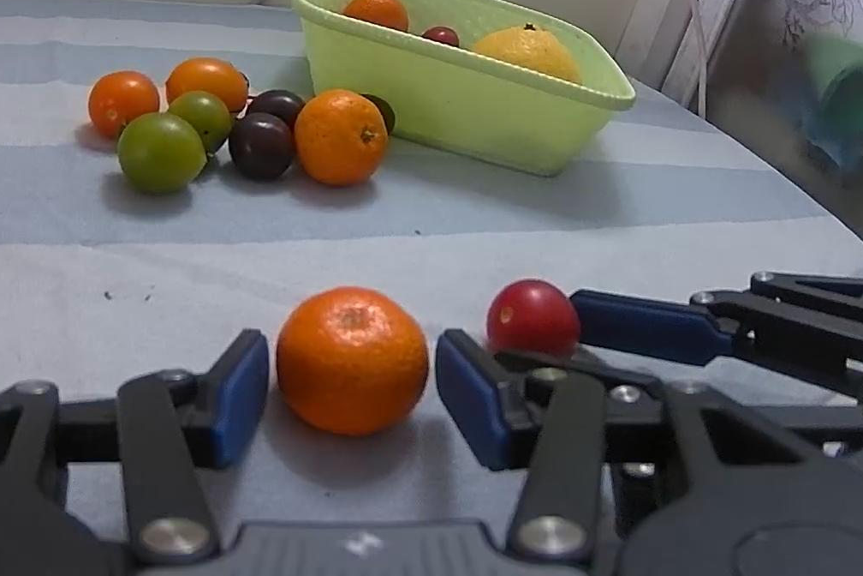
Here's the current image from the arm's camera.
What's the camera's distance to the orange tomato located at (121, 97), in mm? Roughly is fine.
approx. 236 mm

What's the camera's distance to the green tomato located at (158, 147), in mm? Roughly is fine.
approx. 211 mm

What's the camera's distance to the green basket, in mm? Roughly is fine.
approx. 287 mm

What's the camera's distance to the yellow fruit located at (525, 46), in mm? Roughly is fine.
approx. 298 mm

40 mm wide hole, the green tomato located at (158, 147) pass or not
Answer yes or no.
yes

